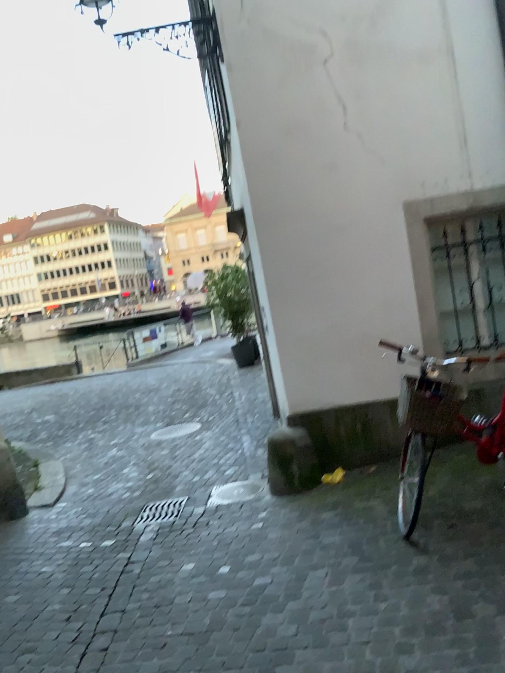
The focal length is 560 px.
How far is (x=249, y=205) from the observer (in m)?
4.60

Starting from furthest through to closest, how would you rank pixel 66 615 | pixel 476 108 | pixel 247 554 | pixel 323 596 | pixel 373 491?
1. pixel 476 108
2. pixel 373 491
3. pixel 247 554
4. pixel 66 615
5. pixel 323 596

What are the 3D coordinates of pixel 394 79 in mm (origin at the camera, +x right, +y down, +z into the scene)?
(1135, -1983, 4445)

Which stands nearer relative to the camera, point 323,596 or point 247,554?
point 323,596

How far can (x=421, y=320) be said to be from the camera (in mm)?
4645

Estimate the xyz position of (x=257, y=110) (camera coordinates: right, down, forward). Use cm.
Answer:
(5, -177, 453)

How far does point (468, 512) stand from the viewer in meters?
3.33

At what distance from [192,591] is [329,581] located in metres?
0.78

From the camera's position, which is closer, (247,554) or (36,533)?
(247,554)

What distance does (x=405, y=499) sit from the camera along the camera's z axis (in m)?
3.03

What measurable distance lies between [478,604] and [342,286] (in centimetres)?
271

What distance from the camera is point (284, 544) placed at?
3504 millimetres

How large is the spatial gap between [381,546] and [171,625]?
47.9 inches

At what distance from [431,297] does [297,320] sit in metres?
1.14

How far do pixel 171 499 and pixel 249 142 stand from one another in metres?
3.14

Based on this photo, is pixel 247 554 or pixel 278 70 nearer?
pixel 247 554

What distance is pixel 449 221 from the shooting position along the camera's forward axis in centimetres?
462

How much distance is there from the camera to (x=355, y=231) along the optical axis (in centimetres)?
459

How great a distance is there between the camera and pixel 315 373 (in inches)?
187

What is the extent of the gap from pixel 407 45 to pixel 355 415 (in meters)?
3.03

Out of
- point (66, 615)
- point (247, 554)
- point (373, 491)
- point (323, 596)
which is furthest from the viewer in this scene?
point (373, 491)

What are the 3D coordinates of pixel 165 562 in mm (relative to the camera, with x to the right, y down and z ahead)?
(-553, 1509, 3625)

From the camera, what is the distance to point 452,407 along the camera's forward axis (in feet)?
9.94
